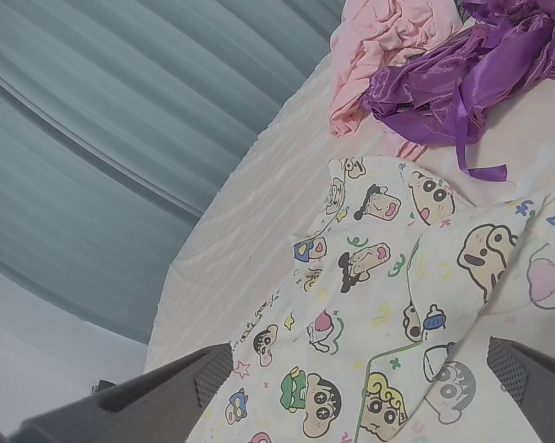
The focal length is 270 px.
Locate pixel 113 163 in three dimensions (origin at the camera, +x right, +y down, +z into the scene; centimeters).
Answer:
(-96.3, -32.1, 150.3)

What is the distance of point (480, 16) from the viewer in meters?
0.25

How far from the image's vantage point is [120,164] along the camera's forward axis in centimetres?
151.0

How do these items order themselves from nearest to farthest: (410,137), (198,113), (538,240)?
(538,240)
(410,137)
(198,113)

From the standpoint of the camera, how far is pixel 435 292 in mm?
155

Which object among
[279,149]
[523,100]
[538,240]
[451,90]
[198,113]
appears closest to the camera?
[538,240]

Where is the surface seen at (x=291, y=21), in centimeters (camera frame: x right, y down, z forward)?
(2.0, -98.4, 116.4)

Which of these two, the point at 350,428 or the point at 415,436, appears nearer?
the point at 415,436

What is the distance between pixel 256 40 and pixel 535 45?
134.4 cm

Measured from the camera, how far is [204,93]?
1342mm

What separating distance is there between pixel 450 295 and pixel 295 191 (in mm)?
376

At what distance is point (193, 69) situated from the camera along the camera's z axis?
1273mm

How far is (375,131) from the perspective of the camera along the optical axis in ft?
1.17

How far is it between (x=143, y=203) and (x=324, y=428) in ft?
5.60

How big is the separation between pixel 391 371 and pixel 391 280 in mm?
77

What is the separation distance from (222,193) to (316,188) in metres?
0.85

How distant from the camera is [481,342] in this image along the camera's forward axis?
0.418 ft

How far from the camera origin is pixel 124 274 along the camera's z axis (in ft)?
6.30

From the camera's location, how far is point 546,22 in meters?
0.12

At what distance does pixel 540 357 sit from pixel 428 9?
48.3 centimetres

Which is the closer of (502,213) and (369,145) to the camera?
(502,213)

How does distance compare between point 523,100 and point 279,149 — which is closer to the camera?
point 523,100

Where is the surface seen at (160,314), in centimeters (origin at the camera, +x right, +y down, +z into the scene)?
(-52.0, 39.7, 115.7)
